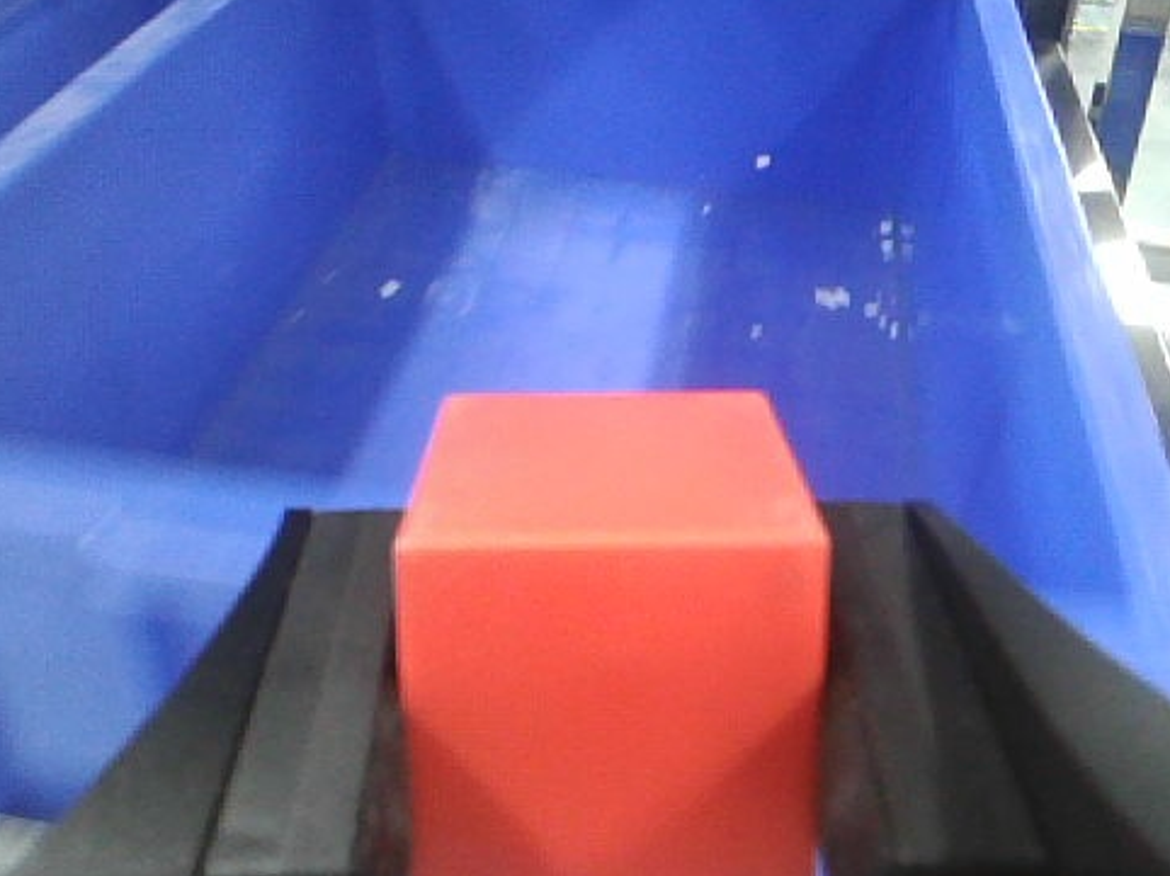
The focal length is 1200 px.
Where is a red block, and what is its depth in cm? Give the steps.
Location: (615, 617)
Edge pixels: (396, 638), (828, 638)
Apparent size = 828 - 396 = 432 px
True size ≈ 3.4 cm
Depth = focal length * true size / apparent size = 1200 * 3.4 / 432 = 9.4 cm
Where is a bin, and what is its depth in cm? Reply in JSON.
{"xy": [125, 423], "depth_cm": 45.6}
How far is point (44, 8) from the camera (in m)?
0.533
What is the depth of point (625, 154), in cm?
69.8
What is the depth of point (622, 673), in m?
0.094
